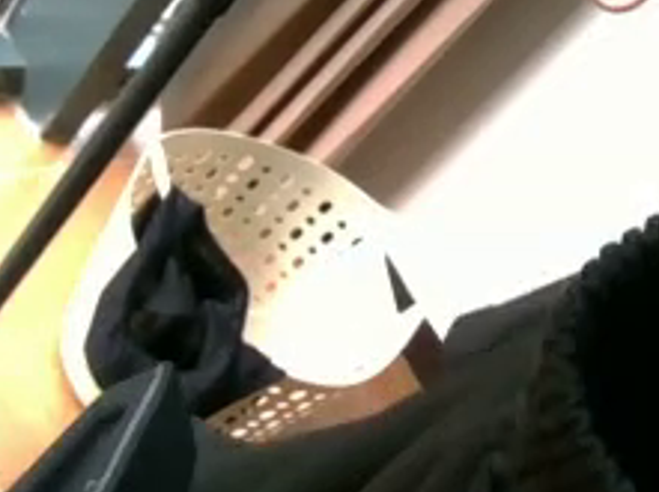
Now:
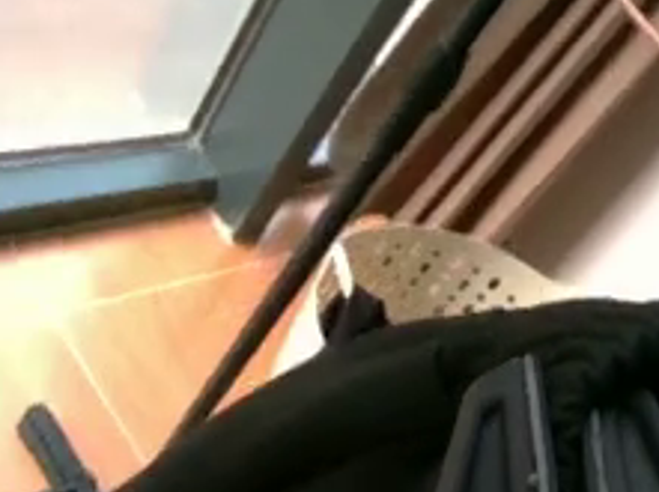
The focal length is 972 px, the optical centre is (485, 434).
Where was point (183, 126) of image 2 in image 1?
out of view
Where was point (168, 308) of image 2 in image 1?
out of view
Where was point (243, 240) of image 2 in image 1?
[51, 139]
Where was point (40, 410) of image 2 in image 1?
out of view
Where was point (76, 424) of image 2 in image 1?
out of view
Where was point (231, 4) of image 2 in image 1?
out of view
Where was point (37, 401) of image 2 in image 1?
out of view
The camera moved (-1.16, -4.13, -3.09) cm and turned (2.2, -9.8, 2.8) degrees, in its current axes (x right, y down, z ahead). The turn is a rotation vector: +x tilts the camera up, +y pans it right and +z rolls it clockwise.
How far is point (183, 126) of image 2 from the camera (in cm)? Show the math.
Same point in image 1: out of view, so can't triangulate
Estimated depth ~ 158.7 cm
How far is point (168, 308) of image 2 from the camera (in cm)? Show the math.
Same point in image 1: out of view, so can't triangulate
Estimated depth ~ 146.7 cm
